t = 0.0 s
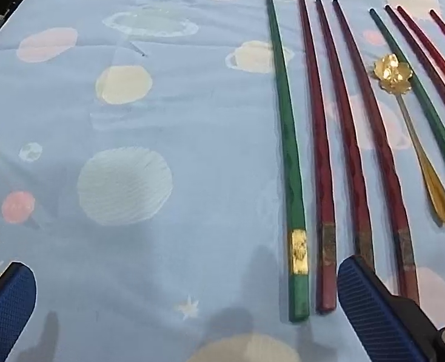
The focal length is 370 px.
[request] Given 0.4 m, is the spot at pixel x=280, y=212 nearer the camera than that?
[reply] yes
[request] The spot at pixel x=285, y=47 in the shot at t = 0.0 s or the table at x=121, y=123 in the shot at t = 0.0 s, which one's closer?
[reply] the table at x=121, y=123 in the shot at t = 0.0 s
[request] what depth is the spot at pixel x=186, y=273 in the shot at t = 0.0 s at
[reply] 0.158 m
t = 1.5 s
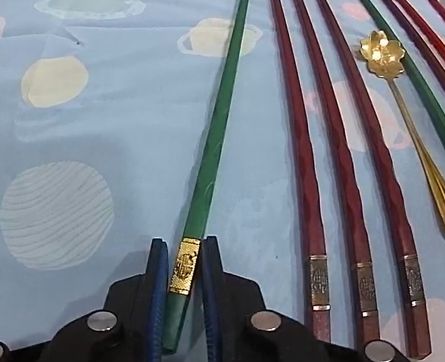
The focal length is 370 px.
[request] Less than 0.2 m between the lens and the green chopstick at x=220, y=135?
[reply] yes
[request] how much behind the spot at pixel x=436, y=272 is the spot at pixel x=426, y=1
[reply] 0.095 m
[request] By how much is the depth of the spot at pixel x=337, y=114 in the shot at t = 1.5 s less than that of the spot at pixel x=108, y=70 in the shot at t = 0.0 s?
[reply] 0.060 m
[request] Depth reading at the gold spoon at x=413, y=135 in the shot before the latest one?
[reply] 0.199 m
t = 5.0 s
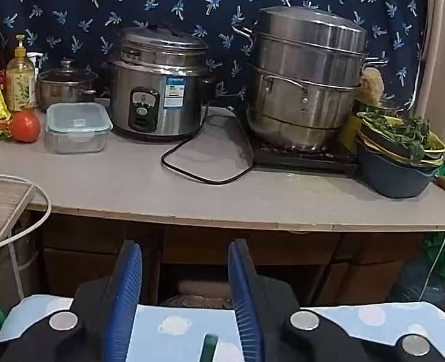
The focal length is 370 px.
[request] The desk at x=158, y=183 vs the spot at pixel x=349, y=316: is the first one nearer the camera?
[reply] no
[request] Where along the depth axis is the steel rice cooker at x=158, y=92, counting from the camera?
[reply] 0.844 m
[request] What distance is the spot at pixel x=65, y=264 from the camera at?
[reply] 0.820 m
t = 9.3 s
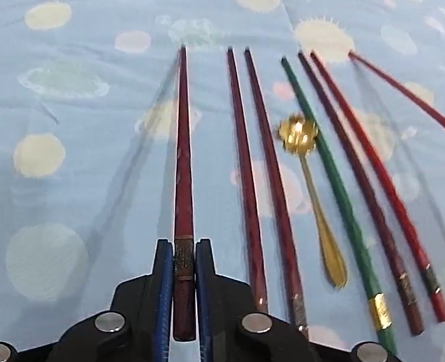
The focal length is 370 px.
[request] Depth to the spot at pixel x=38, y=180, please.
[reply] 0.208 m
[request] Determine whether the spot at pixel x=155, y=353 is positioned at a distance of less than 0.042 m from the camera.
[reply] no
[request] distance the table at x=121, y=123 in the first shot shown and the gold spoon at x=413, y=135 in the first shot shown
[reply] 0.170 m
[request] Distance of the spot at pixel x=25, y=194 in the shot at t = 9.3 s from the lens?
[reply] 0.202 m
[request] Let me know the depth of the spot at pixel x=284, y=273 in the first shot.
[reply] 0.158 m
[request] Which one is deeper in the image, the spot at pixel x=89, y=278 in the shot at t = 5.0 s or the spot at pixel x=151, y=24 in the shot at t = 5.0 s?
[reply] the spot at pixel x=151, y=24 in the shot at t = 5.0 s
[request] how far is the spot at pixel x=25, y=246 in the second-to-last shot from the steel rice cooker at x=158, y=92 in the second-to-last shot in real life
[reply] 0.478 m
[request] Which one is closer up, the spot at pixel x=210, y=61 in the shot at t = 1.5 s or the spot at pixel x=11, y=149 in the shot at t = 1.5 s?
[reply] the spot at pixel x=11, y=149 in the shot at t = 1.5 s
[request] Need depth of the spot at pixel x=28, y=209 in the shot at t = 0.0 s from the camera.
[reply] 0.171 m
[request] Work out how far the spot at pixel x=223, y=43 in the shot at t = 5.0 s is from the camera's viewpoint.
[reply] 1.102 m
